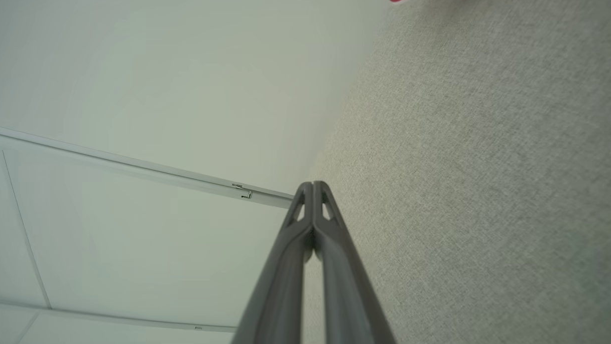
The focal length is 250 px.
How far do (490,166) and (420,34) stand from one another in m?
0.138

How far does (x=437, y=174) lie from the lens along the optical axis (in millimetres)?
169

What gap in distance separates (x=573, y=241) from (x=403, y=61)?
184 millimetres

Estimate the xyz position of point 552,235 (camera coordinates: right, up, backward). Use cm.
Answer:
(11.6, -3.0, -11.1)

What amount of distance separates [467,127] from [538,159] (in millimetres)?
44

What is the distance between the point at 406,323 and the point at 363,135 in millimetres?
172

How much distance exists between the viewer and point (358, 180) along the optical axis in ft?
0.832

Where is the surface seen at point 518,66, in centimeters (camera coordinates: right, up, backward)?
(11.9, 5.9, -13.2)

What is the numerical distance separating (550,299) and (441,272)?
0.180 feet

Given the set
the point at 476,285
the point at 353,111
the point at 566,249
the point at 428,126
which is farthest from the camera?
the point at 353,111

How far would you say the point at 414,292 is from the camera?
6.72 inches

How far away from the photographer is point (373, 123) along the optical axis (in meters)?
0.251

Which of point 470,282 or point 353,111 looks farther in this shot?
point 353,111

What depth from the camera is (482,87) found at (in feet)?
0.492

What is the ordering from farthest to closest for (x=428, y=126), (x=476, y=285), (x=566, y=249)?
(x=428, y=126), (x=476, y=285), (x=566, y=249)

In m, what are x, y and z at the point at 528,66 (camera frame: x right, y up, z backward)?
(0.122, 0.058, -0.128)

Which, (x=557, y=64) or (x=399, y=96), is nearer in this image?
(x=557, y=64)

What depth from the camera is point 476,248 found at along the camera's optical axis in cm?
14.0

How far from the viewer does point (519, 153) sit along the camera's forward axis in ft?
0.416

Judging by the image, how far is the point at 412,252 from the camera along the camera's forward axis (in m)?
0.177

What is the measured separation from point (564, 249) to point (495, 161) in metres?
0.052

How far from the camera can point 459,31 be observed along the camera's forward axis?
17.2 centimetres

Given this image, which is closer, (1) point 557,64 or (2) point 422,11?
(1) point 557,64
